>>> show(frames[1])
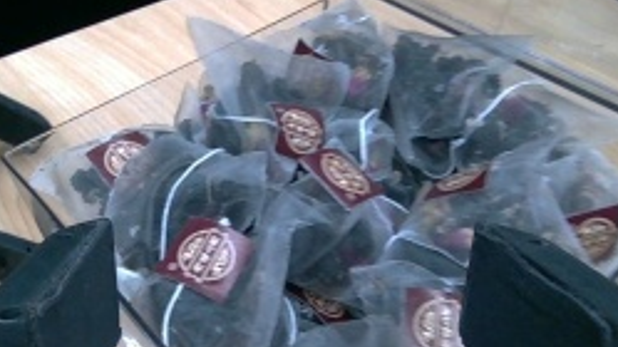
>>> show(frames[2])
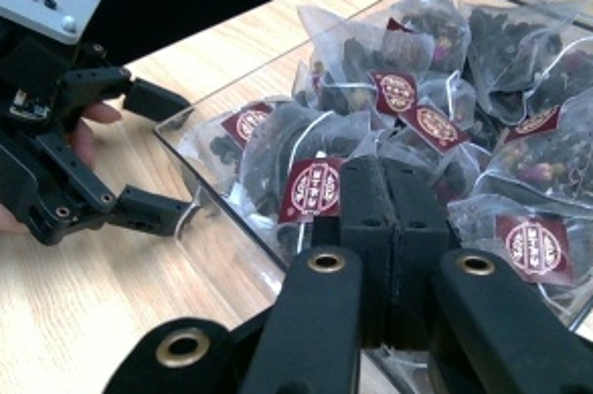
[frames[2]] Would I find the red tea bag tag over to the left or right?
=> right
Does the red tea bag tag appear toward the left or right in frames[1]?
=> left
